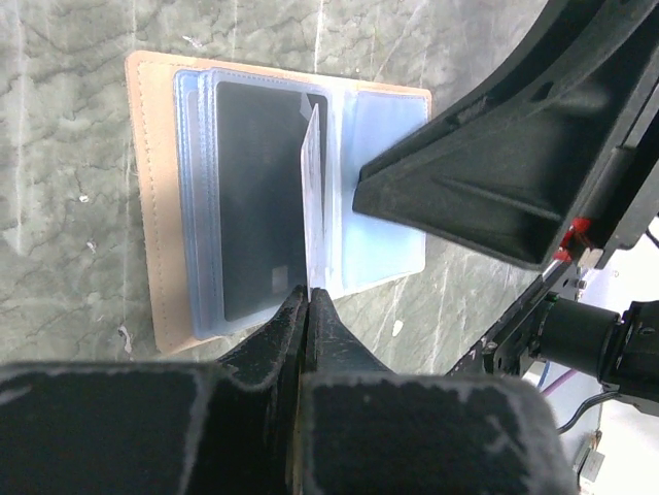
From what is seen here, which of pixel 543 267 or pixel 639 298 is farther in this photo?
pixel 639 298

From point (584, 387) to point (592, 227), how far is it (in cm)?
51.3

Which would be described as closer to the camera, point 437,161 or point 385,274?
point 437,161

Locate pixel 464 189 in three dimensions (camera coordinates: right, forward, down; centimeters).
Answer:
(5.3, 15.6, -2.4)

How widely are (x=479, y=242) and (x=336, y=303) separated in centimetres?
7.9

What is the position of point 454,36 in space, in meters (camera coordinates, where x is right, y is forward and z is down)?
(0.074, 0.233, -0.125)

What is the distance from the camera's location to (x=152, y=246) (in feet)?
0.463

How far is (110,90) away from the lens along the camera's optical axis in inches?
4.86

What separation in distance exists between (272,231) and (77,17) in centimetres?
9.4

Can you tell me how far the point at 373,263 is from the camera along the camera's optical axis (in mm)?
219

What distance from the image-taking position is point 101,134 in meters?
0.124

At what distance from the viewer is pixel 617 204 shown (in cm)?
14.2

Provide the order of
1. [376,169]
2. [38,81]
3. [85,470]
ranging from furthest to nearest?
[376,169] > [38,81] > [85,470]

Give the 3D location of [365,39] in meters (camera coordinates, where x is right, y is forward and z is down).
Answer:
(0.017, 0.188, -0.099)

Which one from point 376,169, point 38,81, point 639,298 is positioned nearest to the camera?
point 38,81

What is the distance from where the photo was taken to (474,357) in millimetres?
331

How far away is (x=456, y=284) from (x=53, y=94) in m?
0.254

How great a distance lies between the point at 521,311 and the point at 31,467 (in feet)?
1.308

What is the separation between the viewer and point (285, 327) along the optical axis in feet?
0.344

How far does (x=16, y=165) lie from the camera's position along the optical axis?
0.366 feet

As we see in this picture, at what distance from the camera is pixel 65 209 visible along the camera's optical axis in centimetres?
12.1

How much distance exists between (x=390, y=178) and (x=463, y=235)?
0.038 m

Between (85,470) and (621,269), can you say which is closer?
(85,470)
